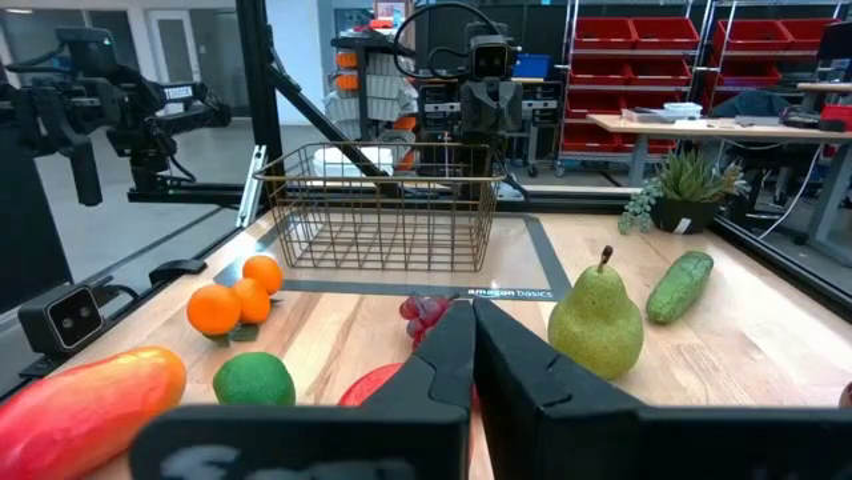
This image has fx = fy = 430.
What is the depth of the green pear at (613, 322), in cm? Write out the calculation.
Physical size: about 6.6 cm
Edge pixels: (572, 289), (641, 344)
Apparent size = sqrt((641 - 572)^2 + (344 - 289)^2) = 88 px
Depth = focal length * physical size / apparent size = 430 * 6.6 / 88 = 32.2 cm
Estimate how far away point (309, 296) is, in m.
0.47
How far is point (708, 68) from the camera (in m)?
3.92
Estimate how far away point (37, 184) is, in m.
1.95
